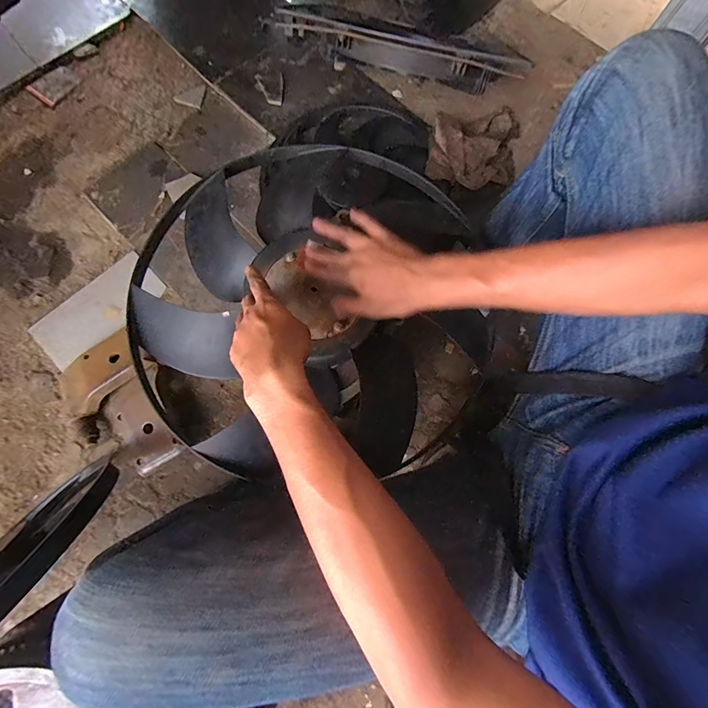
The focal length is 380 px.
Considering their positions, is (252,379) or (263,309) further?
(263,309)

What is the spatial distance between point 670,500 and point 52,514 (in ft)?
2.32

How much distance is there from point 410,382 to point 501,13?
1.13 meters

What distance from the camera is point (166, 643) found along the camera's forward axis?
0.22 m

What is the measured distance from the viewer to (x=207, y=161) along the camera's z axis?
866 mm

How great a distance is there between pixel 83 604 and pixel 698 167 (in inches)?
22.63

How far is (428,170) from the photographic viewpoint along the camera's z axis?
801 mm

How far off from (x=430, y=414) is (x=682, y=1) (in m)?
0.75

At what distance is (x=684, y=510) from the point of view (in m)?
0.23

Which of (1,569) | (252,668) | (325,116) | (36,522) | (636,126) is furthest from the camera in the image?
(325,116)

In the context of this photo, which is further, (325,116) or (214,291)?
(325,116)

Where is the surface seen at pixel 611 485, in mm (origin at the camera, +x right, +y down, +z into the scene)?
(189, 96, 276)

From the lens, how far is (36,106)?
88.9cm

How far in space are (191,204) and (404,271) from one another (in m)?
0.34

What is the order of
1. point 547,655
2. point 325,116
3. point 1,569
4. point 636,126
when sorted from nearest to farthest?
point 547,655, point 636,126, point 1,569, point 325,116

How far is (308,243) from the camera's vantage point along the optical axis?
48.5 cm

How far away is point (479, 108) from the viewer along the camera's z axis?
0.91m

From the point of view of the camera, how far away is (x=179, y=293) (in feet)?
2.58

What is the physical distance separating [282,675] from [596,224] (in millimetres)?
472

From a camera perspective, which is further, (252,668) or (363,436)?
(363,436)

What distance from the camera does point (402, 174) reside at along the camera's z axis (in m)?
0.55

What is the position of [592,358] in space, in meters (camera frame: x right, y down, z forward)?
(0.244, 0.005, 0.385)

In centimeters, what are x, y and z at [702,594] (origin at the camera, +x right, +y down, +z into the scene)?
(17.9, 12.4, 19.4)
